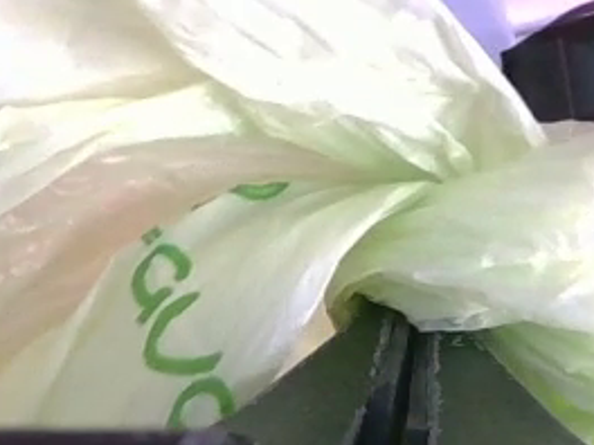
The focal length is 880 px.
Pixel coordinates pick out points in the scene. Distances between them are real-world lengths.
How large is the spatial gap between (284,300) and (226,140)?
0.03 metres

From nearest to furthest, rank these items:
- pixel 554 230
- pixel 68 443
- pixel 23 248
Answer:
pixel 68 443 → pixel 554 230 → pixel 23 248

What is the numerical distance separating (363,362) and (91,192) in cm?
4.6

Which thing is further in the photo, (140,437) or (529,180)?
(529,180)

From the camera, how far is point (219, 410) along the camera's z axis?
104 mm

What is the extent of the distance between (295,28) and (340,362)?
0.144 ft

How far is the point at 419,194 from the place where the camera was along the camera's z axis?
0.12m

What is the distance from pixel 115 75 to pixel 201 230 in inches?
0.95

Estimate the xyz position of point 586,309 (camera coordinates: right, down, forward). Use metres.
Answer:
(0.035, 0.011, 0.104)

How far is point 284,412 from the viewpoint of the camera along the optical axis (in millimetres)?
88

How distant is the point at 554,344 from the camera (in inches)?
4.33

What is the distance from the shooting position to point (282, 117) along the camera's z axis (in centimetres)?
11.6

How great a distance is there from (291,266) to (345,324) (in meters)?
0.01

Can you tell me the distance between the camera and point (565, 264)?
10.3cm

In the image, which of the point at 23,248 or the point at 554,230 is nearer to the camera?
the point at 554,230

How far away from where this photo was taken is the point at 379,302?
0.12 metres

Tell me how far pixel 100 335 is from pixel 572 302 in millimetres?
60

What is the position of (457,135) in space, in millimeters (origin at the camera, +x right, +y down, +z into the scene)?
(22, -12, 121)

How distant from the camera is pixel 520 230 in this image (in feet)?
0.35

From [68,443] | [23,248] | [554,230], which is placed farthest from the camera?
[23,248]

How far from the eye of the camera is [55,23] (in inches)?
4.76

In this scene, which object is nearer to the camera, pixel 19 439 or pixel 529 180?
pixel 19 439

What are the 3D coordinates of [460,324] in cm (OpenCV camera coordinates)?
(2.0, 1.3, 10.9)
